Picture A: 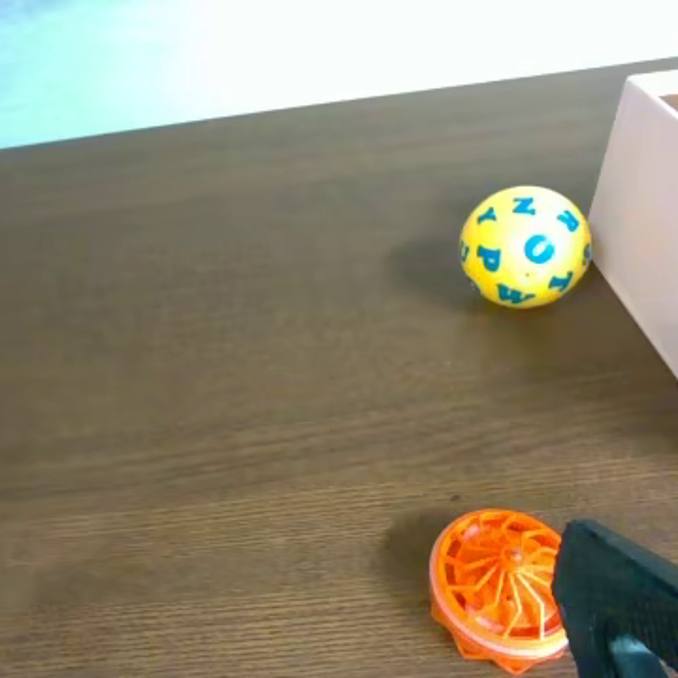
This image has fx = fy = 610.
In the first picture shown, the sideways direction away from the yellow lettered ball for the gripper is left.
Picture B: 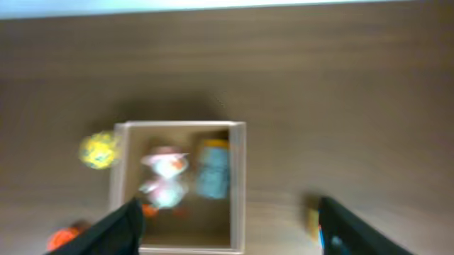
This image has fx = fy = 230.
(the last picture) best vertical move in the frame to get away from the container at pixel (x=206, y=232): up
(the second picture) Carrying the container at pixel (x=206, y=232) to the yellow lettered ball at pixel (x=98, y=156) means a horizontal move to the left in the frame.
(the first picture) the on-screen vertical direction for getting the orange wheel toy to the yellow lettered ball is up
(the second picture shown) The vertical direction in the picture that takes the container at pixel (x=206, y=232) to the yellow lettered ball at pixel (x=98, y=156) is up.
